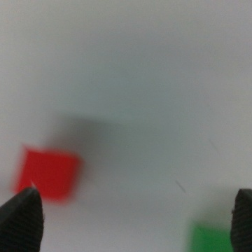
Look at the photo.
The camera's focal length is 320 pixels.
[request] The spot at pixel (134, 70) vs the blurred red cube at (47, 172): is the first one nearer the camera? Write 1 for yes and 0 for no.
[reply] 0
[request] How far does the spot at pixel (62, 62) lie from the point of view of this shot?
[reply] 37.1cm.
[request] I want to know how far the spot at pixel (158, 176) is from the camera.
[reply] 36.0cm.
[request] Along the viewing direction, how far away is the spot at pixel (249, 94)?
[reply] 37.0cm.
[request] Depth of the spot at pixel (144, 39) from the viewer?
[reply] 37.5cm.
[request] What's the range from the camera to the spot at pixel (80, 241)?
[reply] 35.2cm.
